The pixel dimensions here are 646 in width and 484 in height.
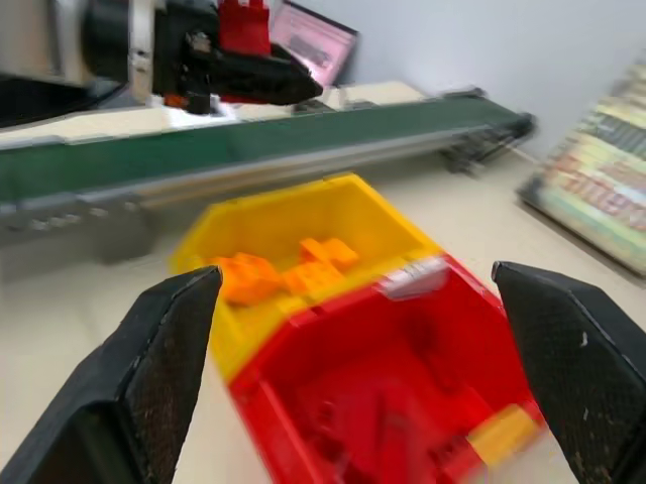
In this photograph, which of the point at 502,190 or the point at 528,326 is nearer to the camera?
the point at 528,326

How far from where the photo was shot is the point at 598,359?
0.214 ft

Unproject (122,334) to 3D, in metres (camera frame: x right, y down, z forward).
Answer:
(-0.033, 0.016, 0.067)

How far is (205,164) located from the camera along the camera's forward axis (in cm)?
35.8

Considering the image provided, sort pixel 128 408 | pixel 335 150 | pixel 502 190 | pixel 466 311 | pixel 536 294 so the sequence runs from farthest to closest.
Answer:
pixel 502 190, pixel 335 150, pixel 466 311, pixel 536 294, pixel 128 408

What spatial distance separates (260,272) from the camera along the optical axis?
0.32 m

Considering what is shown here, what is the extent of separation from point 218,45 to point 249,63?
19 mm

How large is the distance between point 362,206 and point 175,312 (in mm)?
295

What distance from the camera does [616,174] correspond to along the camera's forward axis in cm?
46.8

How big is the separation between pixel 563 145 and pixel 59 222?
565 millimetres

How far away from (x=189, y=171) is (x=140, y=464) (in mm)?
312

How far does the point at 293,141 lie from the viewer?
1.389 feet

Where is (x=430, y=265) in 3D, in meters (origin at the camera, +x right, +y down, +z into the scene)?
(0.079, 0.017, 0.279)

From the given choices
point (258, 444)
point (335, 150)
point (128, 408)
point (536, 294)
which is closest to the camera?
point (128, 408)

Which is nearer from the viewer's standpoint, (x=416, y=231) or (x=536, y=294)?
(x=536, y=294)

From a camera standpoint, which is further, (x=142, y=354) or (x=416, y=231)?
(x=416, y=231)

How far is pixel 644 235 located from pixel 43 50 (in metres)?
0.57

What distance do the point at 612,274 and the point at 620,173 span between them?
121mm

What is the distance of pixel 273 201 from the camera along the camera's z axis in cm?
31.8

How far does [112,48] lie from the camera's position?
21.0 cm

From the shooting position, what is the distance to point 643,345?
0.06 m

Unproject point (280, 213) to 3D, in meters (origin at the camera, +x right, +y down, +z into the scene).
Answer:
(-0.031, -0.023, 0.330)

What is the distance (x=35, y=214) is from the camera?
27.7 centimetres
